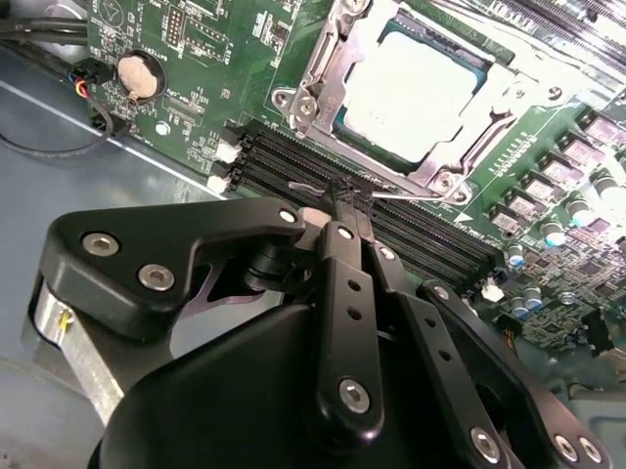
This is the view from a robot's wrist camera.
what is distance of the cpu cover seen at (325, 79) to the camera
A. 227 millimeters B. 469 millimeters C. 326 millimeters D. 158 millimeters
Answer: D. 158 millimeters
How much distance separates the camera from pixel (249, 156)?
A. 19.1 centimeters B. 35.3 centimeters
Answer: A. 19.1 centimeters
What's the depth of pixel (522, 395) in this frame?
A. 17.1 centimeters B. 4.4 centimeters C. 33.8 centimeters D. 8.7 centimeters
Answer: D. 8.7 centimeters
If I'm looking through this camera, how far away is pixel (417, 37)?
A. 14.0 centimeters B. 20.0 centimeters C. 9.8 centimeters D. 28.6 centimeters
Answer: A. 14.0 centimeters
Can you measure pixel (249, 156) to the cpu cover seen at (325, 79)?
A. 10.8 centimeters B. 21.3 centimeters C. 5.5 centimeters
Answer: C. 5.5 centimeters
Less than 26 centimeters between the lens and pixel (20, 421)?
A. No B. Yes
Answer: B. Yes
